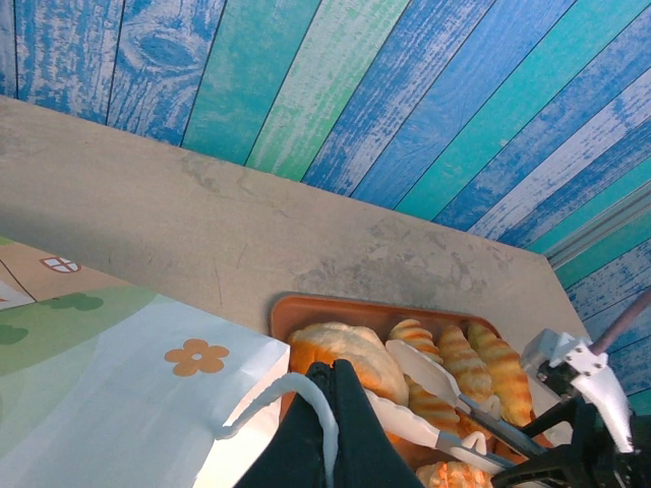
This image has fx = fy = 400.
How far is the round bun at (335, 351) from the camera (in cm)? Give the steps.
True span ≈ 12.2 cm
Edges: (290, 337), (402, 372)
Apparent span = √((402 − 290)² + (372 − 337)²) = 117 px
Distance = focal length × true span ÷ apparent span = 400 × 12.2 ÷ 117 = 41.7 cm
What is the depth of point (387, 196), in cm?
70.3
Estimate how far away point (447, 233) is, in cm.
74.3
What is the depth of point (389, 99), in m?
0.55
